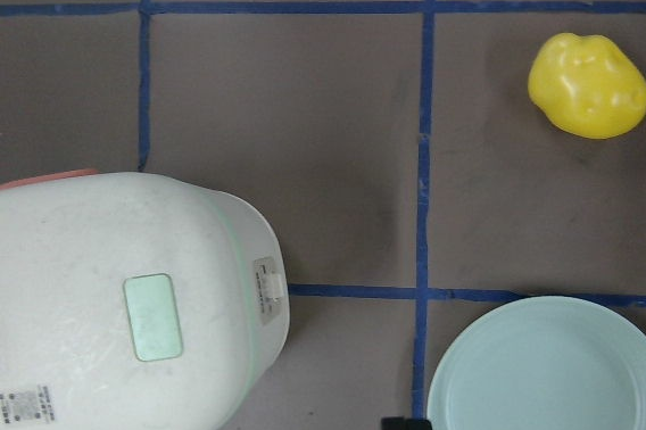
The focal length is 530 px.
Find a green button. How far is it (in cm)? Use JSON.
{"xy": [150, 294], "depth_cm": 27.8}
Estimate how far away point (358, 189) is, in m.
0.454
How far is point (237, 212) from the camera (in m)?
0.357
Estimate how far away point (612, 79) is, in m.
0.389
